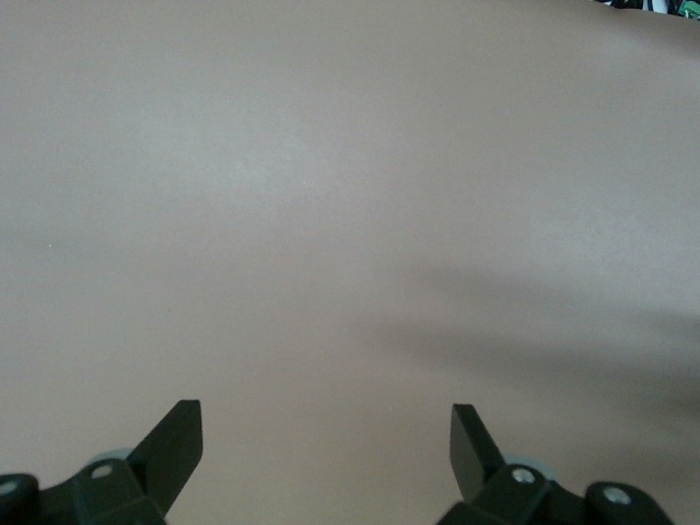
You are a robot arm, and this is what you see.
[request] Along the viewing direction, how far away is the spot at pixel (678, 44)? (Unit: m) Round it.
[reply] About 0.55 m
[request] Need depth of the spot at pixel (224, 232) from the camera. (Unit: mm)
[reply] About 606 mm
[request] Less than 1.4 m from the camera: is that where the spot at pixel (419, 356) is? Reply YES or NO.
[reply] YES
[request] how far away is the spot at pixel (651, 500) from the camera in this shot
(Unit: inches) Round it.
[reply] About 4 in
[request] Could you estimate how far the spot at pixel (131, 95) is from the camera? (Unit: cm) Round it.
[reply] About 59 cm
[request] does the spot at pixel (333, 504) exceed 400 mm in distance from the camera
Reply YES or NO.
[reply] YES
